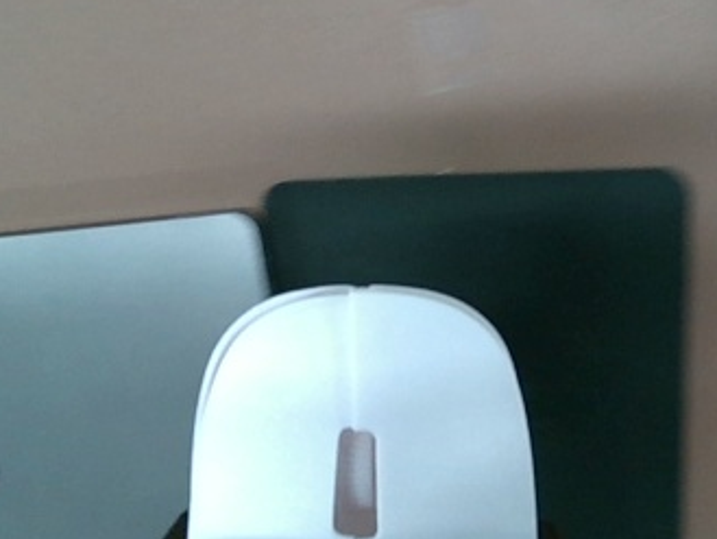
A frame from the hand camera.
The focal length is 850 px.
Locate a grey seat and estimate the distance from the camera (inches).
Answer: grey seat not found
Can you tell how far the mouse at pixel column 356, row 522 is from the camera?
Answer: 5.6 inches
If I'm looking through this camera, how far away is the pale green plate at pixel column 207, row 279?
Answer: not in frame
